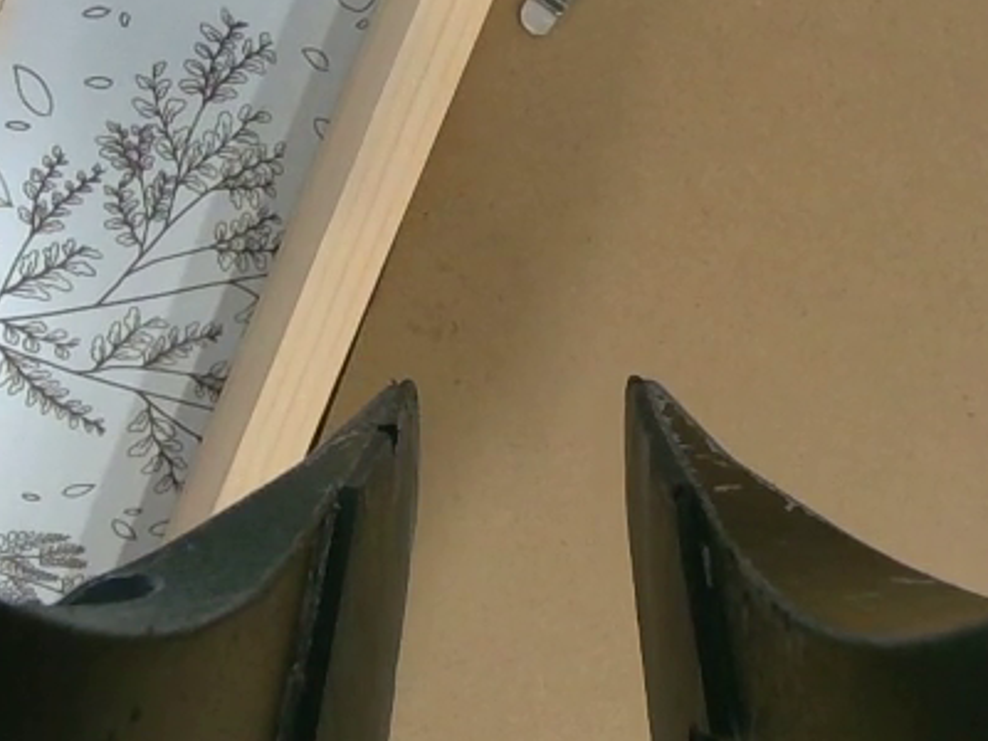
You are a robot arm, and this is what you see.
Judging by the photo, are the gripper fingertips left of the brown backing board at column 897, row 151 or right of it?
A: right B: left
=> B
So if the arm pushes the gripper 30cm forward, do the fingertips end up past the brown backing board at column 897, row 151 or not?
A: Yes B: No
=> A
